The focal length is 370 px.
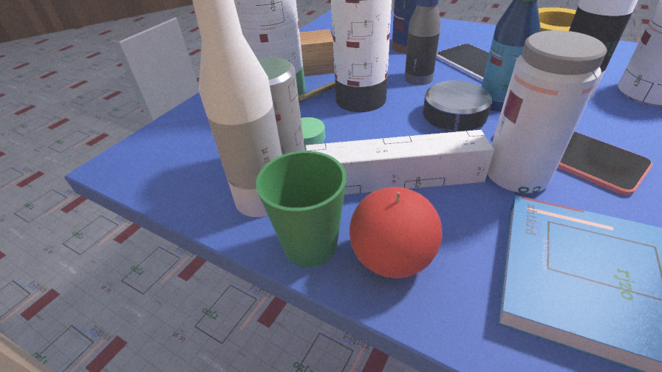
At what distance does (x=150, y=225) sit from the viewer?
41.2 cm

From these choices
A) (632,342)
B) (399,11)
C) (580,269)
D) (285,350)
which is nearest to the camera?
(632,342)

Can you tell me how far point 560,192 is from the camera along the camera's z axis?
397 millimetres

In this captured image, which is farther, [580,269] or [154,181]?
[154,181]

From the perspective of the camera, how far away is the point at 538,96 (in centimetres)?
32.4

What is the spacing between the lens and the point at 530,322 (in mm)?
279

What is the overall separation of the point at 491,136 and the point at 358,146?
19.4 cm

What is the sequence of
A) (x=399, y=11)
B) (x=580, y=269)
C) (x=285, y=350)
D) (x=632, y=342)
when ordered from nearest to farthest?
(x=632, y=342)
(x=580, y=269)
(x=399, y=11)
(x=285, y=350)

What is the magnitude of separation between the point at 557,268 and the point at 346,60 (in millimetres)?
341

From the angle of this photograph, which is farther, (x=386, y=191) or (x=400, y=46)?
(x=400, y=46)

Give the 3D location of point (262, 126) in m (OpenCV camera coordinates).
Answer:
(-0.060, -0.052, 0.329)

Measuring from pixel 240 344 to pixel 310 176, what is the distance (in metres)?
0.814

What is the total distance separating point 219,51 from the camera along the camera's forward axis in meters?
0.287

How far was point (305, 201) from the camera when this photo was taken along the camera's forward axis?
359mm

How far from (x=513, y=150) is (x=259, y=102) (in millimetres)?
249

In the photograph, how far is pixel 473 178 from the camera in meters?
0.410

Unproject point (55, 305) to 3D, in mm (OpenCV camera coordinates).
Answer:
(-824, 358, 1113)

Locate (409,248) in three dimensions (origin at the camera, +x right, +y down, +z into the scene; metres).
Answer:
(0.060, 0.048, 0.285)

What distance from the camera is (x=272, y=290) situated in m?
0.349

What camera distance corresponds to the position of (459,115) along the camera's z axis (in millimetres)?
465

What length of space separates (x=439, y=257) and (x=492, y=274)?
47mm

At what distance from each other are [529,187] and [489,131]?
0.125 m

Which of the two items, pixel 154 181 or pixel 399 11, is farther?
pixel 399 11
